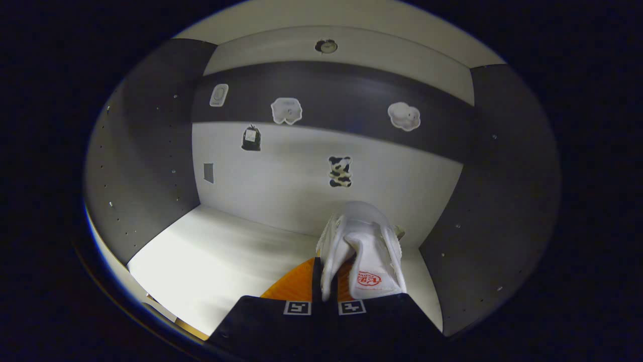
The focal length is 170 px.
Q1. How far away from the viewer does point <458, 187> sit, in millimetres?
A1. 195 millimetres

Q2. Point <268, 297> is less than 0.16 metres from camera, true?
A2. Yes

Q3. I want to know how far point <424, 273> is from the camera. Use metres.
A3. 0.204 metres

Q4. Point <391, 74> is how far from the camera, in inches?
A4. 6.2 inches

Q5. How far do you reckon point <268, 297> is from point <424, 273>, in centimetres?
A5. 27.8 centimetres

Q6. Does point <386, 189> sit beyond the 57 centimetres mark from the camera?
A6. No

